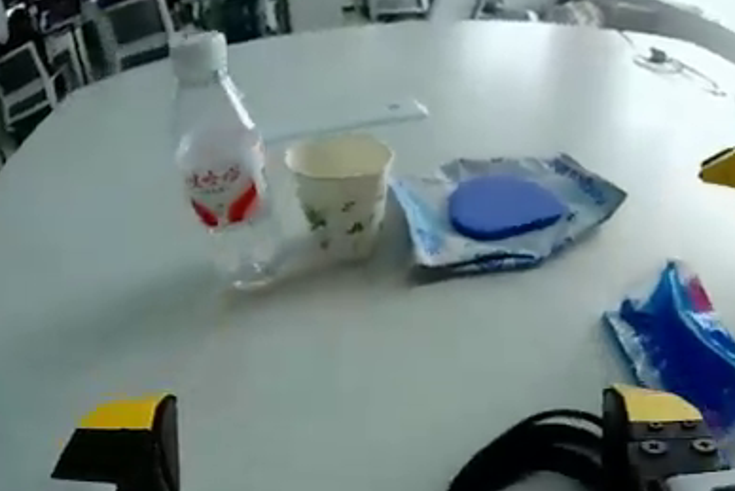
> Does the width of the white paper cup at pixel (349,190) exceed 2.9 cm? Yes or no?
Yes
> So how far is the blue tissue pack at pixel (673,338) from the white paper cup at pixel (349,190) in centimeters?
24.3
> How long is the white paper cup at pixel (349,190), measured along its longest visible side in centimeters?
9.1
